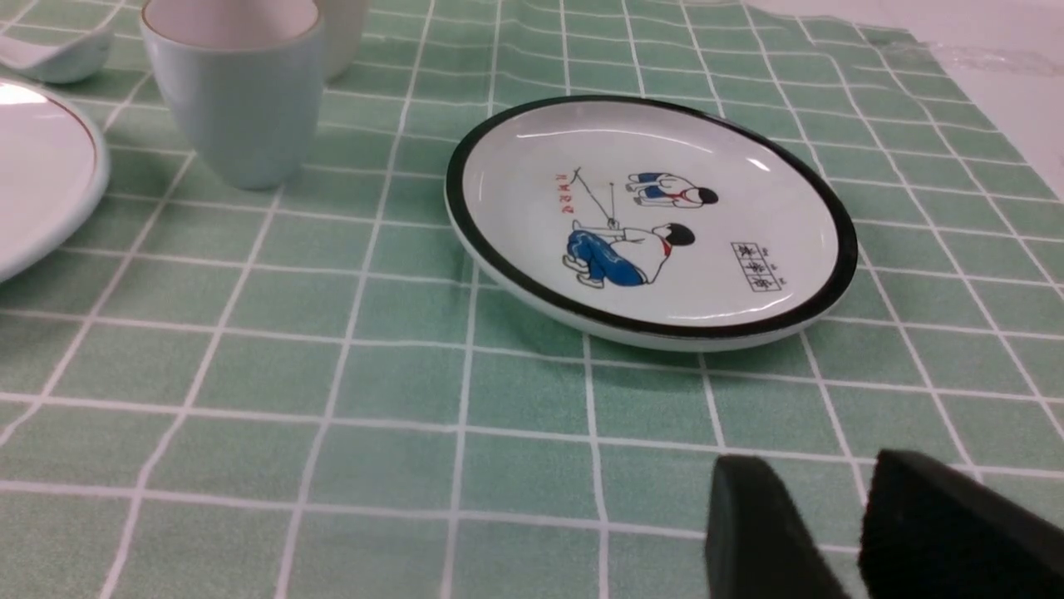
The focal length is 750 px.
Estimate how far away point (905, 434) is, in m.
0.29
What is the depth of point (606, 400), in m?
0.28
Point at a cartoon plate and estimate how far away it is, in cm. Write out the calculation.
Location: (652, 220)
Opposite edges: (446, 175), (854, 272)
Apparent size = √((854 - 446)² + (272 - 175)²) = 419 px
True size ≈ 18.5 cm
Depth = focal length × true size / apparent size = 750 × 18.5 / 419 = 33.1 cm
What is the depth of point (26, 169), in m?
0.32
